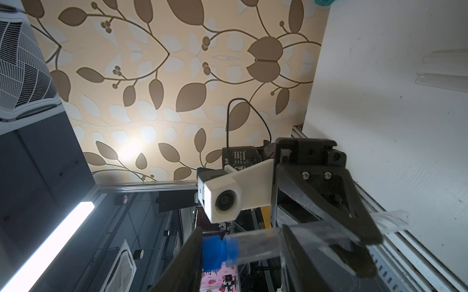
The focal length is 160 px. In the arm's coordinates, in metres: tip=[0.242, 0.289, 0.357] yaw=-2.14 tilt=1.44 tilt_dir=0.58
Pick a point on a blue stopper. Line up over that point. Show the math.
Blue stopper: pixel (217, 252)
Where the gripper would land: (250, 235)
Error right in the picture ≈ 0.002 m
Error up in the picture ≈ -0.007 m
Picture right, in the arm's axes = (cos(yaw), sin(yaw)) = (cos(-2.14), sin(-2.14)) = (-0.539, -0.842)
Picture up, in the arm's axes = (-sin(yaw), cos(yaw)) = (0.842, -0.539)
Move = error right × picture right + error up × picture up = 0.002 × (-0.539, -0.842) + (-0.007) × (0.842, -0.539) = (-0.007, 0.002) m
New position = tip + move = (0.242, 0.289) + (-0.007, 0.002) = (0.235, 0.291) m
Length of the move = √((-0.007)² + 0.002²) = 0.007 m
Lined up before the move (within 0.02 m)? 0.007 < 0.02, so yes
